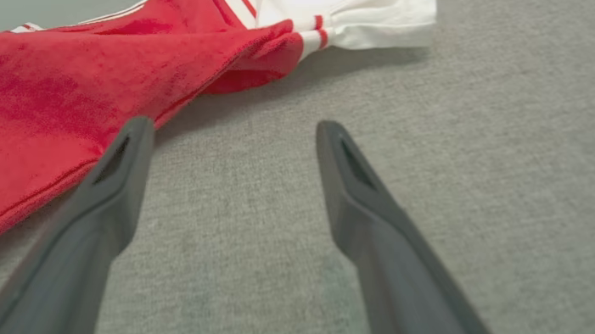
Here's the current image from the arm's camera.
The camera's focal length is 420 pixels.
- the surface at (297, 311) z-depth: 5.5 inches
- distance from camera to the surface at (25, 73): 6.5 inches
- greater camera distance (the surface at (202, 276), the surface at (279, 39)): The surface at (279, 39)
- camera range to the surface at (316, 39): 7.5 inches
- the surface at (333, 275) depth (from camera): 5.7 inches
